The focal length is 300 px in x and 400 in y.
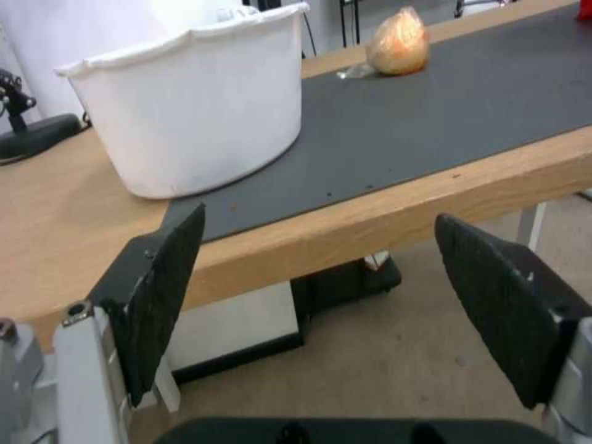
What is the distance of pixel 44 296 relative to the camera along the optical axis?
199mm

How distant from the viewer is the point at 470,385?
94.7 centimetres

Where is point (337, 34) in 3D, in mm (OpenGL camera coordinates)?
(397, 1385, -2941)

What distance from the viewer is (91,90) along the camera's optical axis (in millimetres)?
221

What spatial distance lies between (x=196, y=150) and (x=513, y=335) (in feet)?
0.723

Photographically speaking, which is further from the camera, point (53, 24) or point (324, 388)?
point (324, 388)

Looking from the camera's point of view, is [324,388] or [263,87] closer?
[263,87]

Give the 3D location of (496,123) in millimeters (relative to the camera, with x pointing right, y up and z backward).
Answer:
(173, 65, -258)

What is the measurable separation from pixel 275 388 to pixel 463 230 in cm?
106.6

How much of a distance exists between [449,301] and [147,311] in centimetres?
129.2

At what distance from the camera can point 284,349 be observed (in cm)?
116.9

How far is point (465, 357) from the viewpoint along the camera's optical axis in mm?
1013

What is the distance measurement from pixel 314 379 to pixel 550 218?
1242 mm

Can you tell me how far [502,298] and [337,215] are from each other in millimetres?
124

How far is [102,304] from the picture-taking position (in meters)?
0.078

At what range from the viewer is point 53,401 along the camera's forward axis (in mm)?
71

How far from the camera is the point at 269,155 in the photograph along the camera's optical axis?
0.275 metres

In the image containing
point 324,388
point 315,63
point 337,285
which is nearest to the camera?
point 315,63

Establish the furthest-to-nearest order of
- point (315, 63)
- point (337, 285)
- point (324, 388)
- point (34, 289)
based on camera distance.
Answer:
1. point (337, 285)
2. point (324, 388)
3. point (315, 63)
4. point (34, 289)

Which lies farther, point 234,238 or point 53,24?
point 53,24

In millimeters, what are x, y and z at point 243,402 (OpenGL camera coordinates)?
(-188, -475, -1053)

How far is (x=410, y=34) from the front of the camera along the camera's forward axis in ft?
1.321

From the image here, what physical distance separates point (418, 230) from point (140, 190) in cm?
23.4
